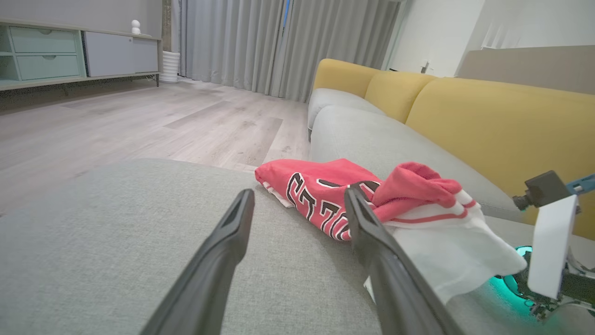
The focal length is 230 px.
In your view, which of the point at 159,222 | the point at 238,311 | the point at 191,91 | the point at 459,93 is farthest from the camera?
the point at 191,91

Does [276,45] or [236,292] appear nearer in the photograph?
[236,292]

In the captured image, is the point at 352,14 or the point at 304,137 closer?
the point at 304,137

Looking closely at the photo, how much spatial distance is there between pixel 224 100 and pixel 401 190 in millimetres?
2625

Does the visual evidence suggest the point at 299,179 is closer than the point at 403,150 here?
Yes

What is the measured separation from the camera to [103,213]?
0.798ft

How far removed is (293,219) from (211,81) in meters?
3.646

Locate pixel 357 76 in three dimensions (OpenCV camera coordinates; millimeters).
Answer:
(663, -1127, 2503)

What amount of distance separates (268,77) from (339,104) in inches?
83.35

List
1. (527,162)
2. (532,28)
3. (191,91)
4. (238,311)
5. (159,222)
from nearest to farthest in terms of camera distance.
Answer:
(238,311)
(159,222)
(527,162)
(532,28)
(191,91)

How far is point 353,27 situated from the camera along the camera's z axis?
3.014 m

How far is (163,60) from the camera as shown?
253.6cm

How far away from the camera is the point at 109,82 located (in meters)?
2.179

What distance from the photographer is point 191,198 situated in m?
0.296

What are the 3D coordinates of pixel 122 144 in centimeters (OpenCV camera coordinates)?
(-89.3, -16.9, 113.9)

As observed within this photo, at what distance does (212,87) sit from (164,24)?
835mm

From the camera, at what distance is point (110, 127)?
1296 mm

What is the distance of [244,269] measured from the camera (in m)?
0.213

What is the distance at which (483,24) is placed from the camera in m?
1.428

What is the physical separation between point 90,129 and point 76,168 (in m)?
0.496

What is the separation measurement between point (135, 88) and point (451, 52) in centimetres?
279.6

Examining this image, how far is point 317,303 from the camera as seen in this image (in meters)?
0.198

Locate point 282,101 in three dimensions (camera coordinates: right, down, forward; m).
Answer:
(-0.211, -1.048, 3.127)
